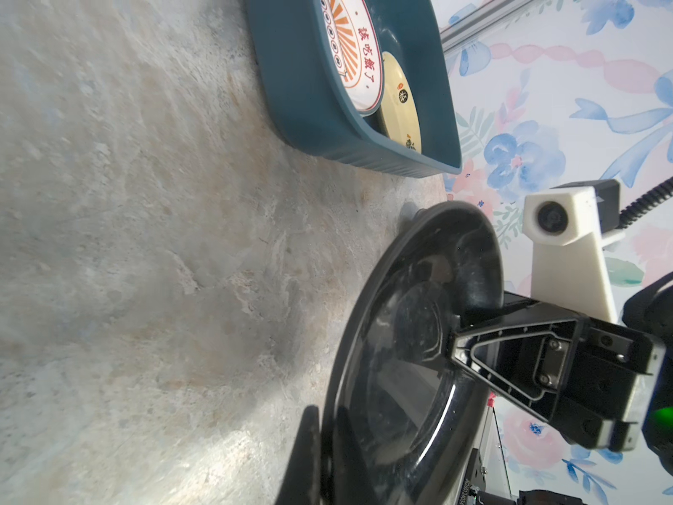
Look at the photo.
deeper of the point at <163, 445> and the point at <451, 126> = point at <451, 126>
range to the point at <597, 248> (centimetres) = 17.2
the point at <332, 394>/the point at <162, 42> closer to camera = point at <332, 394>
range offset the point at <271, 326> behind the point at <153, 163> (centimetres) = 4.5
